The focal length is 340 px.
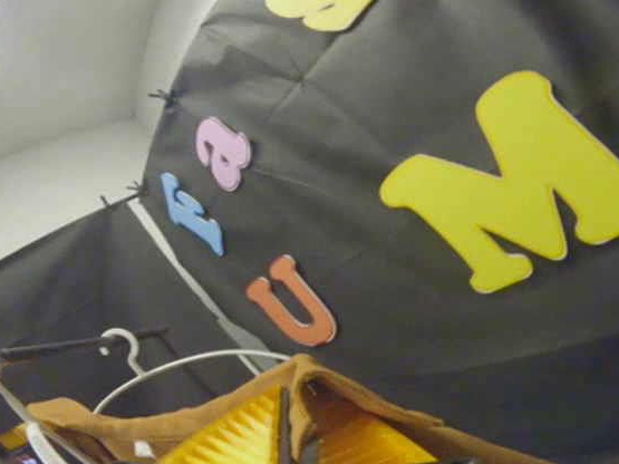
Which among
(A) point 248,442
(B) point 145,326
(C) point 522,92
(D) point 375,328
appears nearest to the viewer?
(A) point 248,442

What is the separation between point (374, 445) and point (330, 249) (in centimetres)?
58.8

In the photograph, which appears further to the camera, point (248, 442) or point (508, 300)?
point (508, 300)

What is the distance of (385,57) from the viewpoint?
38.3cm

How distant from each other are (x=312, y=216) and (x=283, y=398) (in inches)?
21.88

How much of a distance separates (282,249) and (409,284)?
0.29 metres

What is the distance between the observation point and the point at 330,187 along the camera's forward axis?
59.6cm

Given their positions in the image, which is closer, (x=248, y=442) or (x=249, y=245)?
(x=248, y=442)

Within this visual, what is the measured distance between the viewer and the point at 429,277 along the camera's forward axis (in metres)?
0.57

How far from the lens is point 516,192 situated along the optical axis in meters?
0.38

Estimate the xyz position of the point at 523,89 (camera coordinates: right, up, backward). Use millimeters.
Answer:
(249, 205, -286)

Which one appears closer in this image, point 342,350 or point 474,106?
point 474,106

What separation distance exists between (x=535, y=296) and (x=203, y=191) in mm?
754

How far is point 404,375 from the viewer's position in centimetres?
65.8

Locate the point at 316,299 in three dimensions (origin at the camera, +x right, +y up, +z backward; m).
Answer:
(0.015, -0.167, -0.732)

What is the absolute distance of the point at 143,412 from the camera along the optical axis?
958 mm

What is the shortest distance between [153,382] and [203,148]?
2.807 feet

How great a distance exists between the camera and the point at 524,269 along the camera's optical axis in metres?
0.43

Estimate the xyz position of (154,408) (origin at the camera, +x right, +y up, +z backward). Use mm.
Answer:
(-545, -681, -931)

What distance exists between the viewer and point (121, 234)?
37.69 inches

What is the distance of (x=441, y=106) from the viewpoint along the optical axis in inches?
15.00

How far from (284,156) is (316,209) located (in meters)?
0.13

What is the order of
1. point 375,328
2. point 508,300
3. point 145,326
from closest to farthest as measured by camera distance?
point 508,300, point 375,328, point 145,326
